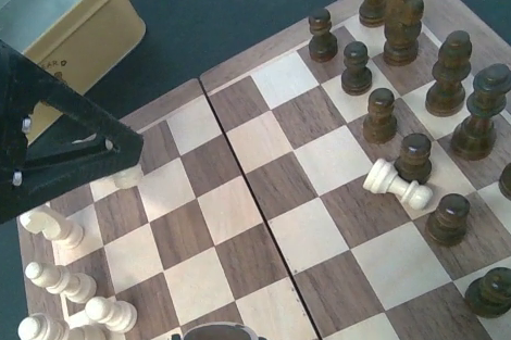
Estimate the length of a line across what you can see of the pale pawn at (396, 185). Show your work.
True span ≈ 2.7 cm
Edges: (370, 172), (428, 201)
Span in the image = √((428 - 370)² + (201 - 172)²) = 65 px
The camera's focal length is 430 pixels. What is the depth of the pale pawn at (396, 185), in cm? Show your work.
Distance = focal length · true span / span in the image = 430 · 2.7 / 65 = 17.9 cm
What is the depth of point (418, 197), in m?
0.18
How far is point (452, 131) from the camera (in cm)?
19.7
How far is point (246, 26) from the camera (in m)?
0.30
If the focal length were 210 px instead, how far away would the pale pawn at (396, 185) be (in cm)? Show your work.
Distance = focal length · true span / span in the image = 210 · 2.7 / 65 = 8.7 cm
